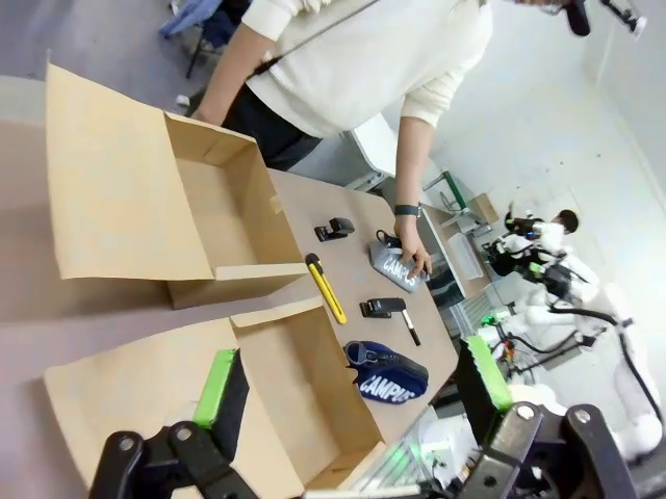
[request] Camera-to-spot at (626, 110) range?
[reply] It's about 8.0 feet away.
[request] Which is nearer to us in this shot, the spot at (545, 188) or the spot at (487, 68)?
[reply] The nearer one is the spot at (487, 68).
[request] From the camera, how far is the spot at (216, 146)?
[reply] Maybe 1.8 feet.
